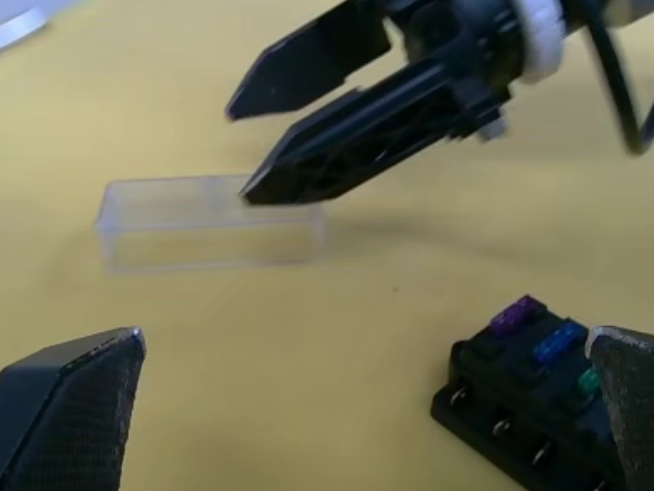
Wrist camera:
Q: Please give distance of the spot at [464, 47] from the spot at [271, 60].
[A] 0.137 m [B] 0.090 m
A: B
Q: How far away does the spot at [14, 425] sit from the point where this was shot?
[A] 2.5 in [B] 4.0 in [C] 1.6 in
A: A
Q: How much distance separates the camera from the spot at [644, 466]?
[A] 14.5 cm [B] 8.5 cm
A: B
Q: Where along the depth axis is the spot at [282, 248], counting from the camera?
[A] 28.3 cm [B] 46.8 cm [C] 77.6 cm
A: A
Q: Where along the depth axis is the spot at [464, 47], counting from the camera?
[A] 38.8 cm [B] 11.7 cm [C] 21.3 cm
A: C
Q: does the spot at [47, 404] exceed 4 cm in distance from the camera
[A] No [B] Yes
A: B
